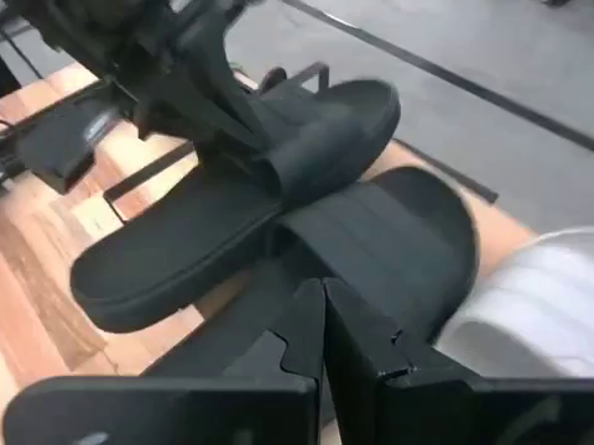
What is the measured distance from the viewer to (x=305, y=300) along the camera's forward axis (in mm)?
90

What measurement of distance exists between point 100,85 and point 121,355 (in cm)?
26.8

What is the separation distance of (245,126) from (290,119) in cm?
2.9

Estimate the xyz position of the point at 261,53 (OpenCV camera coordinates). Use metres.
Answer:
(-0.189, -0.894, 2.117)

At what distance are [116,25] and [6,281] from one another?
1.195 ft

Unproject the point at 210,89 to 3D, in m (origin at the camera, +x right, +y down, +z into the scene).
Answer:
(-0.050, -0.077, 0.232)

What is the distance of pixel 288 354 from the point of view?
0.064m

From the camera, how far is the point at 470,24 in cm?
219.6

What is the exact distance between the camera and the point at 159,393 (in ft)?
0.114

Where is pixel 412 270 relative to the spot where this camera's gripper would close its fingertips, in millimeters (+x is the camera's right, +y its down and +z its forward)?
(50, 4, 89)

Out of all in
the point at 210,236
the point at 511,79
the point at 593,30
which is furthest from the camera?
the point at 593,30

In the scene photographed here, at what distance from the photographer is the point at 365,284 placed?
0.187 metres

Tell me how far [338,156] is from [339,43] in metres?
2.119

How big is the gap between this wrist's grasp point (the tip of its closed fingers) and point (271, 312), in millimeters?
114

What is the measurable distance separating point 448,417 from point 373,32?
242.7 cm

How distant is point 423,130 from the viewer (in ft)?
5.725

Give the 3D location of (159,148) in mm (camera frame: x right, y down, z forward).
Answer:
(-186, -99, 533)

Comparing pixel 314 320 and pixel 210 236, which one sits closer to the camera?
pixel 314 320

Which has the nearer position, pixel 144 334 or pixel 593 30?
pixel 144 334

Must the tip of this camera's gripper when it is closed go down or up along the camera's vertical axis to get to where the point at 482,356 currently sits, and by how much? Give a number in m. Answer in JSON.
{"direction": "down", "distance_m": 0.045}

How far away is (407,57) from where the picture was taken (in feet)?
6.732

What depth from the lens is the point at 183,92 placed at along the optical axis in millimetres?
224

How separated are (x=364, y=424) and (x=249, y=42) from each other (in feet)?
7.759

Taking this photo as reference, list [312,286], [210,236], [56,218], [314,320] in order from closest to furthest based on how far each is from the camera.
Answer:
1. [314,320]
2. [312,286]
3. [210,236]
4. [56,218]

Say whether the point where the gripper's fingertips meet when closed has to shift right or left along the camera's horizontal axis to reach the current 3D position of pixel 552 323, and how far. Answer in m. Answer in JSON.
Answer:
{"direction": "right", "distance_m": 0.104}

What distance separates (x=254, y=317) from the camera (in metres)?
0.216

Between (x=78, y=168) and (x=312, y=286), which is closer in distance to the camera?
(x=312, y=286)
